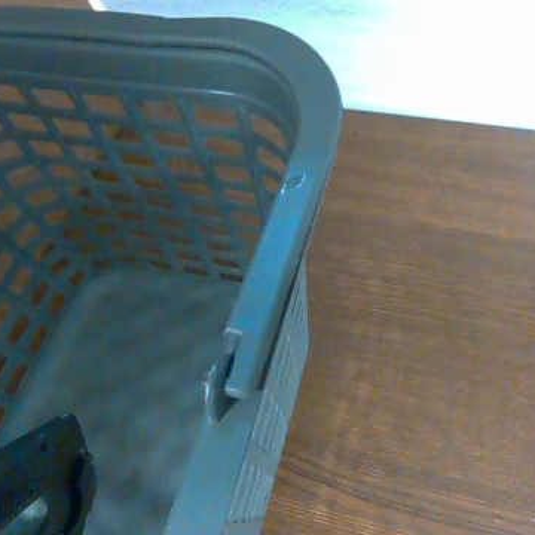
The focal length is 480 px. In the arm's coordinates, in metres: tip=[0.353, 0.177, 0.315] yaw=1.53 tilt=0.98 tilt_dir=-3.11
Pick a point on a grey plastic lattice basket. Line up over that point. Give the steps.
Grey plastic lattice basket: at (43, 103)
Where the gripper would land: (370, 517)
Error right in the picture: about -0.189 m
Error up in the picture: about 0.219 m
Picture right, in the arm's axes = (cos(yaw), sin(yaw)) = (cos(1.53), sin(1.53)) = (0.041, 0.999)
Picture up, in the arm's axes = (-sin(yaw), cos(yaw)) = (-0.999, 0.041)
Move = error right * picture right + error up * picture up = -0.189 * (0.041, 0.999) + 0.219 * (-0.999, 0.041) = (-0.227, -0.180) m
Goal = tip + move = (0.353, 0.177) + (-0.227, -0.180) = (0.126, -0.003) m
Length of the move = sqrt((-0.227)^2 + (-0.180)^2) = 0.290 m
Lined up before moving (within 0.02 m)? 0.290 >= 0.02, so no
